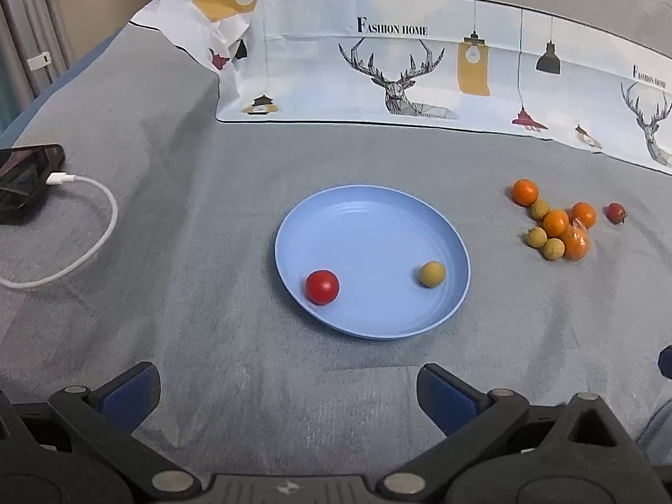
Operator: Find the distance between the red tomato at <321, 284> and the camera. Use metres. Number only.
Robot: 0.359
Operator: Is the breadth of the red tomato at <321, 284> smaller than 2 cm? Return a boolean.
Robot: False
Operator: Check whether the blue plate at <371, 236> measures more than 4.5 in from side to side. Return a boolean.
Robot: True
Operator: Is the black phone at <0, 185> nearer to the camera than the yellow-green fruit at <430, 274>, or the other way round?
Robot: black phone
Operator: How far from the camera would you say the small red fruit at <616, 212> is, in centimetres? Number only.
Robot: 43.4
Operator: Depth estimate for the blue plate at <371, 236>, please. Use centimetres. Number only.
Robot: 42.1
